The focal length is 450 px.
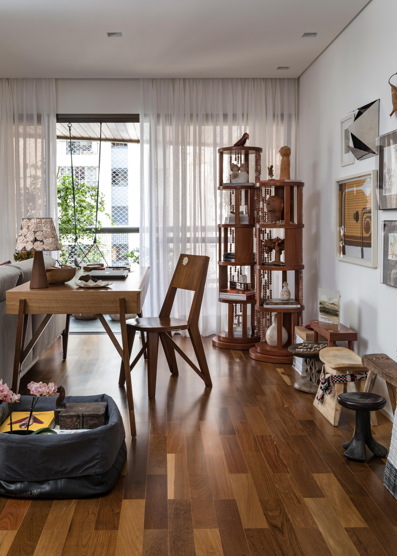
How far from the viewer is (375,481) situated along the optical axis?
2.04 m

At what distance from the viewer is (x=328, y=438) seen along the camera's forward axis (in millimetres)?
2465

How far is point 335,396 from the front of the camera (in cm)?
262

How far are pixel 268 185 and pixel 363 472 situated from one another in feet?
8.38

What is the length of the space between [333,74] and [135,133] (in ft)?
14.4

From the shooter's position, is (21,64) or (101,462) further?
(21,64)

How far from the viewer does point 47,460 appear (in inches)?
75.5

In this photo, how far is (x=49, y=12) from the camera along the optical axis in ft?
10.7

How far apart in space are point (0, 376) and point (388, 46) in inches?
122

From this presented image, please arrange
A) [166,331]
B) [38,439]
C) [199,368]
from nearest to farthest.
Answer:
[38,439], [166,331], [199,368]

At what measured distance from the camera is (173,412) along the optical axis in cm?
282

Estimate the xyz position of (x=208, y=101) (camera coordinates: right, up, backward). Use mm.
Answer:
(101, 1877, -4836)

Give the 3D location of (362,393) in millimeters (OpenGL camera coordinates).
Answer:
(829, -586, -2297)

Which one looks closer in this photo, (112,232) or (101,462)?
(101,462)

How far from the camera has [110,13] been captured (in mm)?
3289

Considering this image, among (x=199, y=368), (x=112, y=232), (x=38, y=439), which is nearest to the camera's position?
(x=38, y=439)

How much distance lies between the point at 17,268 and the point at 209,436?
173cm

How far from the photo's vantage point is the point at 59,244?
101 inches

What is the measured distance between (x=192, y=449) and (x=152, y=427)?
36cm

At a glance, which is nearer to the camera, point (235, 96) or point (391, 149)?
point (391, 149)

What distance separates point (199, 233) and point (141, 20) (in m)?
2.14

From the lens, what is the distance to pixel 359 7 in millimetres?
3176

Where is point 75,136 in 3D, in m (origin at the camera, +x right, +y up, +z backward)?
(-2.08, 2.40, -7.69)
